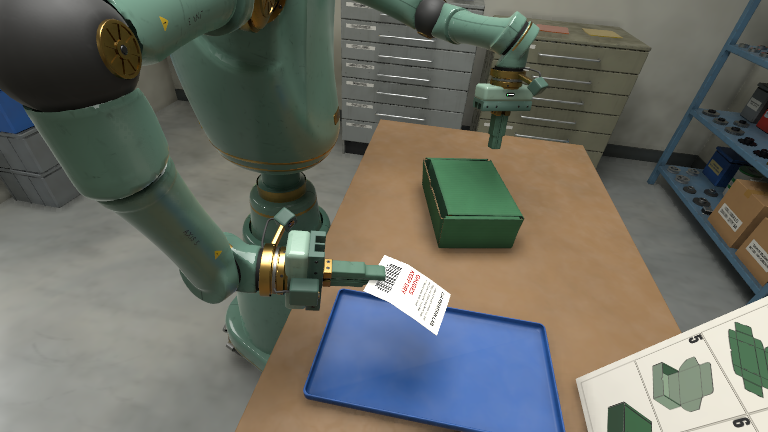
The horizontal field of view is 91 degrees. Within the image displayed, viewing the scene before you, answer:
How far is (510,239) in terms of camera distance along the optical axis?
802 millimetres

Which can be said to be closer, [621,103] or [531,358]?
[531,358]

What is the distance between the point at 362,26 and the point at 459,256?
1858mm

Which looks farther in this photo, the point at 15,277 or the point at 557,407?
the point at 15,277

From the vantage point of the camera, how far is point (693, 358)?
0.459 meters

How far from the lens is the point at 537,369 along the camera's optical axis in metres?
0.591

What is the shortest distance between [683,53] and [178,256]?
10.516 ft

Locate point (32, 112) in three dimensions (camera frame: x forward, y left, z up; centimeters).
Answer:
(26.2, 24.2, 7.1)

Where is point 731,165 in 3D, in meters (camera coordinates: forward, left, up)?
(2.293, -2.096, 0.305)

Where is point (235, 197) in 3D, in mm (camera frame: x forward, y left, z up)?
(2255, 881, 110)

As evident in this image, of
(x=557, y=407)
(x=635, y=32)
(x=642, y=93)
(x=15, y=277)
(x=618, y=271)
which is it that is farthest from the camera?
(x=642, y=93)

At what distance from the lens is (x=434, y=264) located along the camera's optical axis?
0.767 meters

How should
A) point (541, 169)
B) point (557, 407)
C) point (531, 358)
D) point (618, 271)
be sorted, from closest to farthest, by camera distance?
point (557, 407) → point (531, 358) → point (618, 271) → point (541, 169)

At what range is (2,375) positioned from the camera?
1339 mm

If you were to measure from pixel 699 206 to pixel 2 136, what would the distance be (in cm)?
370.2

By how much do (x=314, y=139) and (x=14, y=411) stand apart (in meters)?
1.415

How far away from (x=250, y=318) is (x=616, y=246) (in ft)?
3.200

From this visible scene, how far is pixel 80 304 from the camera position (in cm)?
159.4

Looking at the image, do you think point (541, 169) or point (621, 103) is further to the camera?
point (621, 103)

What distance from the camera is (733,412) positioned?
1.310ft

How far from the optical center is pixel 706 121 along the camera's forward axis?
2.185 m

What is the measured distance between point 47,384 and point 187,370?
1.500ft

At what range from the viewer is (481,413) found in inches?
20.96
